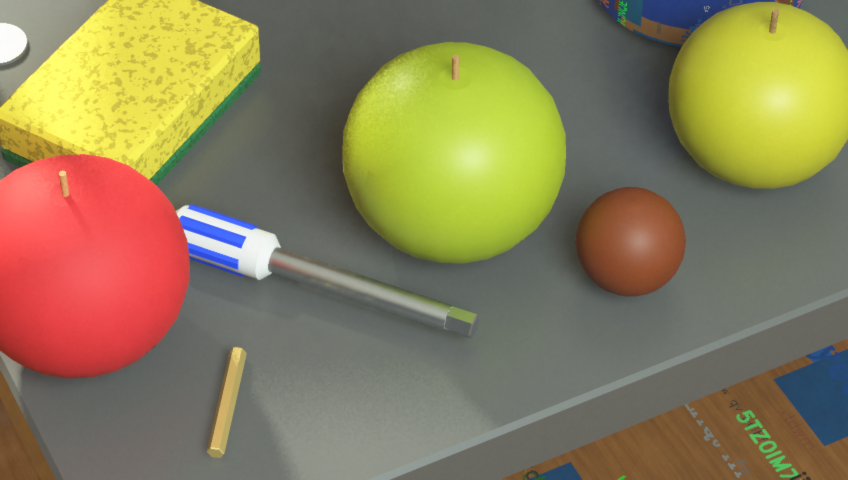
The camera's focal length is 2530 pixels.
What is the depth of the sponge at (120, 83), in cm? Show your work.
Real span ≈ 6.5 cm
Edge pixels: (72, 35), (188, 151)
Span in pixels = sqrt((188 - 72)^2 + (151 - 35)^2) = 164 px
Depth = focal length * real span / span in pixels = 2530 * 6.5 / 164 = 100.3 cm
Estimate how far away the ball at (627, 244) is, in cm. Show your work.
Real span ≈ 3.9 cm
Edge pixels: (592, 280), (669, 203)
Span in pixels = sqrt((669 - 592)^2 + (280 - 203)^2) = 109 px
Depth = focal length * real span / span in pixels = 2530 * 3.9 / 109 = 90.5 cm
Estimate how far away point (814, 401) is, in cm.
178.8
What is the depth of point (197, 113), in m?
0.970
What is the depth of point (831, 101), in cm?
92.5
